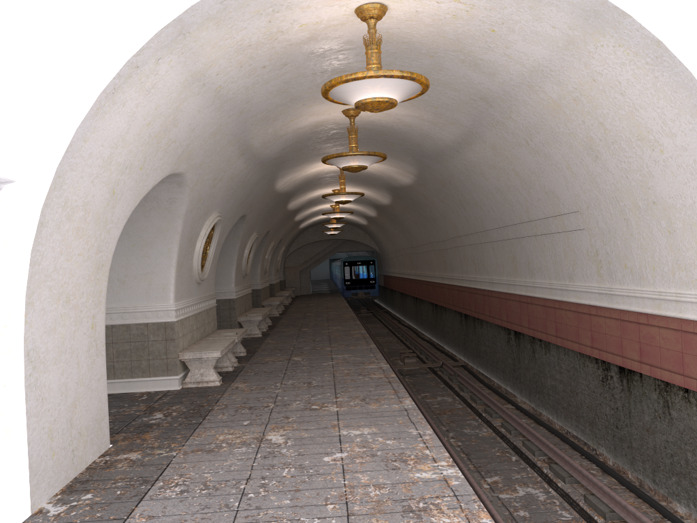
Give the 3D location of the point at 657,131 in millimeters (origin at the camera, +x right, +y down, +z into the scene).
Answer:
(2728, -1152, 5335)

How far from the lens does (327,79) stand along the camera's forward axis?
751 cm

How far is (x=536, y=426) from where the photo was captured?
942 cm

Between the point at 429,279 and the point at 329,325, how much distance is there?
4.29m

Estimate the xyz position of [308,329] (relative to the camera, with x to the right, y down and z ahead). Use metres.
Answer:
(-1.04, 1.78, 15.74)

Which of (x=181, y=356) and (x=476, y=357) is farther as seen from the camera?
(x=476, y=357)

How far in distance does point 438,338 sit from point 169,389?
463 inches

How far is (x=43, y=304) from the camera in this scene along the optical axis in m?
4.58

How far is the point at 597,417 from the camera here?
8030 mm

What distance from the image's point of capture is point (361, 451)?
17.5 ft

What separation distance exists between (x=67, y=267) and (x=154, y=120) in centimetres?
154

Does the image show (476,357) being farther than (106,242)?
Yes

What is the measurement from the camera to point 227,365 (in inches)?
392

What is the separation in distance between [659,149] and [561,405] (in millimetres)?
4975

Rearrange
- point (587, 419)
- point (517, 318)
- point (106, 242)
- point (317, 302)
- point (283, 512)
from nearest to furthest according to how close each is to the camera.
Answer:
point (283, 512)
point (106, 242)
point (587, 419)
point (517, 318)
point (317, 302)

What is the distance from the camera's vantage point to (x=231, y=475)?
4.88 m

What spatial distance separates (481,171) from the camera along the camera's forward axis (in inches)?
394

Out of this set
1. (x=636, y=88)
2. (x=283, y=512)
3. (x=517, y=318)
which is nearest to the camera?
(x=283, y=512)

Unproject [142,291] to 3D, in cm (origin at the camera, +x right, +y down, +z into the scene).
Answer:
(-294, 42, 861)

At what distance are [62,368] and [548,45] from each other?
507 cm

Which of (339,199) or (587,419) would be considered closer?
(587,419)

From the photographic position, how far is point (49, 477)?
459cm

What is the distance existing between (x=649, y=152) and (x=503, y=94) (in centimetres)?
194
